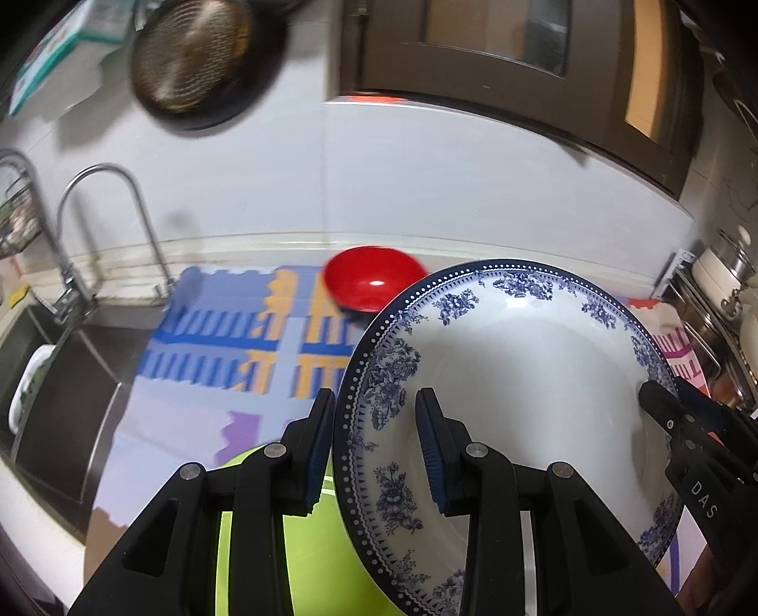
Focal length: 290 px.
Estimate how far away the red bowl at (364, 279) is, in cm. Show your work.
True size ≈ 10.2 cm
Opposite edges: (334, 301), (399, 251)
Apparent size = sqrt((399 - 334)^2 + (301 - 251)^2) = 82 px
Distance = focal length * true size / apparent size = 290 * 10.2 / 82 = 36.1 cm
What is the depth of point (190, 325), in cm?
33.2
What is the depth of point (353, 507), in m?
0.09
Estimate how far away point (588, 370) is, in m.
0.14
